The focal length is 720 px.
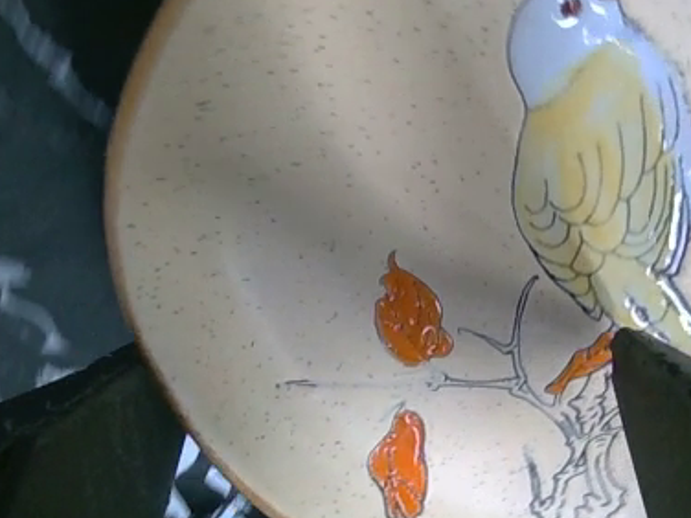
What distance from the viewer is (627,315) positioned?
0.137 m

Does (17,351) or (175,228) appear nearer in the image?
(175,228)

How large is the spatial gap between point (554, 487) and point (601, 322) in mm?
41

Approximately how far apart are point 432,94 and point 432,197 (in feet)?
0.059

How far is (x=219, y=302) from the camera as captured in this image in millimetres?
119

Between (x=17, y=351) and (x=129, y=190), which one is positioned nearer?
(x=129, y=190)

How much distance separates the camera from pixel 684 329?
0.461 ft

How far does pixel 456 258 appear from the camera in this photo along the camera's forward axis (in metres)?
0.126

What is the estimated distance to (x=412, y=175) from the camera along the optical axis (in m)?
0.116

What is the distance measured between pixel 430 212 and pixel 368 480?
0.058 meters

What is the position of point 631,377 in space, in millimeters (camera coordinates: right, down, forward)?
(54, 23, 132)

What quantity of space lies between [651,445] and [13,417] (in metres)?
0.100

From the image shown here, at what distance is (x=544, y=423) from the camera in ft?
0.483

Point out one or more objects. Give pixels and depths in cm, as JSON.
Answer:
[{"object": "plate", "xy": [377, 133], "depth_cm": 11.0}]

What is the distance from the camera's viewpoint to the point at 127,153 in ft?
0.339

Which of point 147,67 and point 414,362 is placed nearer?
point 147,67

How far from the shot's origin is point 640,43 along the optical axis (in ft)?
0.355

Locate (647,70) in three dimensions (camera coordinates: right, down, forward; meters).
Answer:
(0.049, -0.030, 0.111)
